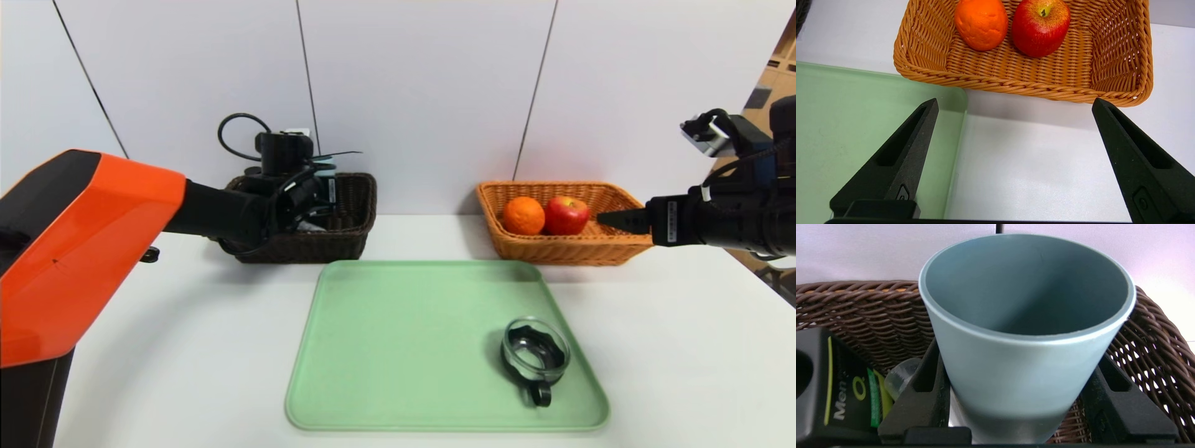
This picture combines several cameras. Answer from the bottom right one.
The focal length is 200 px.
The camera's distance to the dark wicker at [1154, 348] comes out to 13.8 cm.
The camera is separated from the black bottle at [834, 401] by 10.3 cm.
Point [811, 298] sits 14.1 cm from the camera.
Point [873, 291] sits 14.5 cm from the camera.
